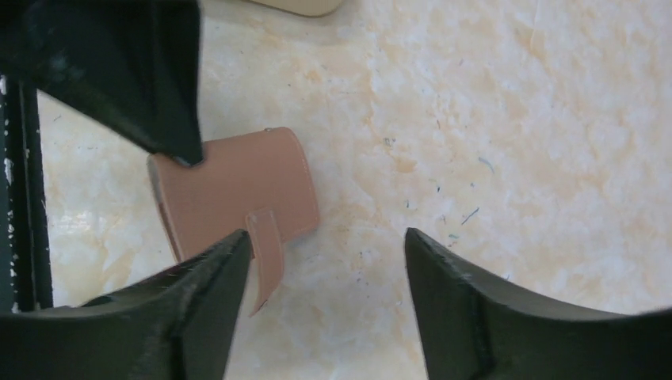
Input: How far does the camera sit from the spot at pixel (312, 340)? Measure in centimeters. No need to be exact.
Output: 26
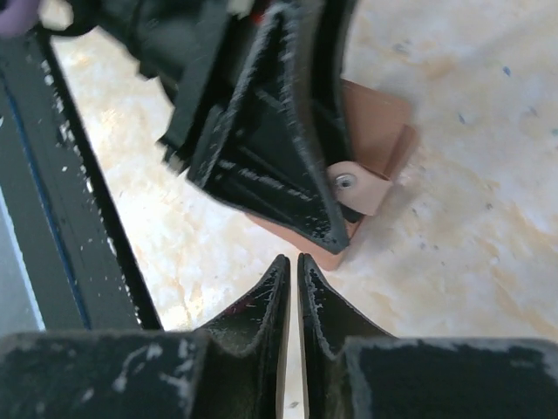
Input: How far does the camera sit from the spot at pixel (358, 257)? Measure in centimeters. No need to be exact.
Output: 24
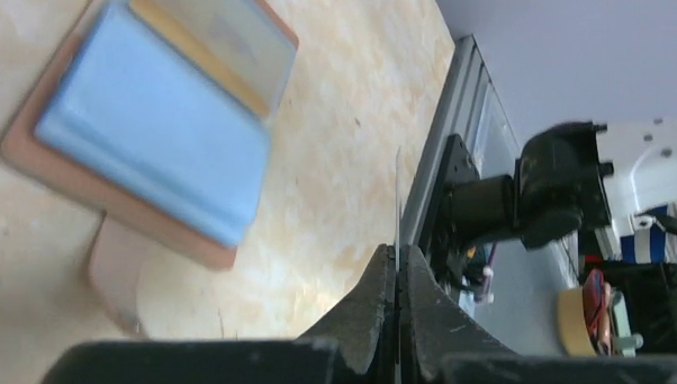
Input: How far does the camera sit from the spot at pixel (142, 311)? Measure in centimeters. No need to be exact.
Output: 20
